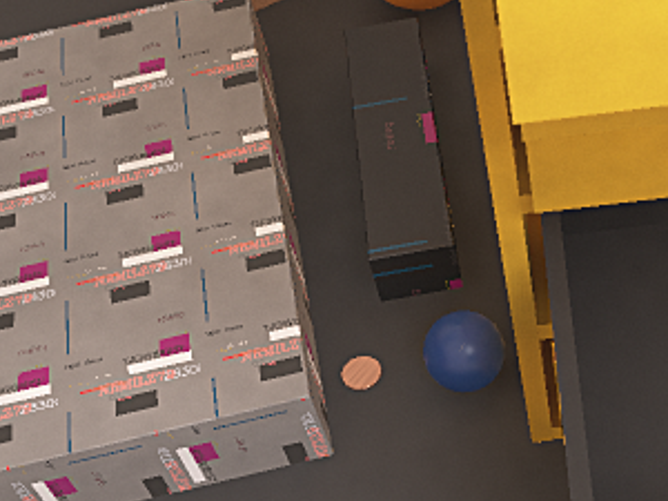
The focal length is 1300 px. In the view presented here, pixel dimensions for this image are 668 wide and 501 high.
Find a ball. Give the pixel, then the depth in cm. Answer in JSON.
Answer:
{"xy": [464, 350], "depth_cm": 65.5}

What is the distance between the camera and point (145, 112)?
31.35 inches

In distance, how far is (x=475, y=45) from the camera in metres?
0.462

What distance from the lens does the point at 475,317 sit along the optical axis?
667 millimetres

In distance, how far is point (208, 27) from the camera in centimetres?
83.7

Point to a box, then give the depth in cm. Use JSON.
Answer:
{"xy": [121, 270], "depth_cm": 71.7}

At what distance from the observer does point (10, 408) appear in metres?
0.670
